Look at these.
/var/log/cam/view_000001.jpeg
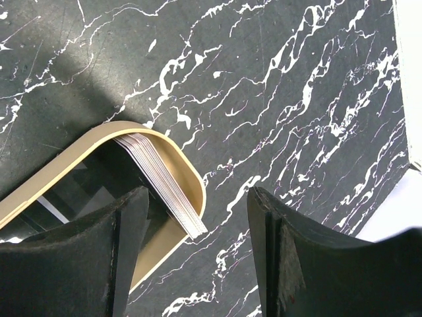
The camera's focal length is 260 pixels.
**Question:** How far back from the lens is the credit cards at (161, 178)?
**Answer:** 15.7 cm

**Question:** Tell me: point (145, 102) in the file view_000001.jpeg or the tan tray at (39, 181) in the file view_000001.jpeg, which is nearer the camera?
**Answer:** The tan tray at (39, 181) in the file view_000001.jpeg

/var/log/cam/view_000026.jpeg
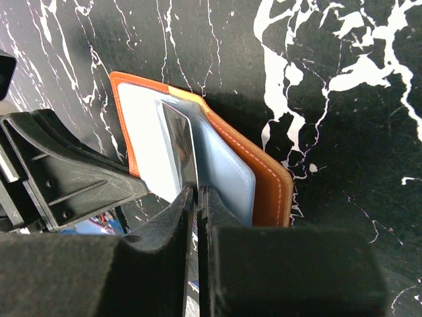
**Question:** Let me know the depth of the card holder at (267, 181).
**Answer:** 12.1 cm

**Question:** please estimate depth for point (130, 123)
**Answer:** 18.8 cm

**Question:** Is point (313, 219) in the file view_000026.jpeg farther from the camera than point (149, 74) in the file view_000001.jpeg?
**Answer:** No

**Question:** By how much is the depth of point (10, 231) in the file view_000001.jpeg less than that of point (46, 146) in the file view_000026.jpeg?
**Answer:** 4.2 cm

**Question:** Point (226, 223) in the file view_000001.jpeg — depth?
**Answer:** 28.3 cm

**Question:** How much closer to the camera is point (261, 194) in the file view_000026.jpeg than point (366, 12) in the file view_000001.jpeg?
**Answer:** 17.3 cm

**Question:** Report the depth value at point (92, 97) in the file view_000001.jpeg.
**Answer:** 17.7 cm

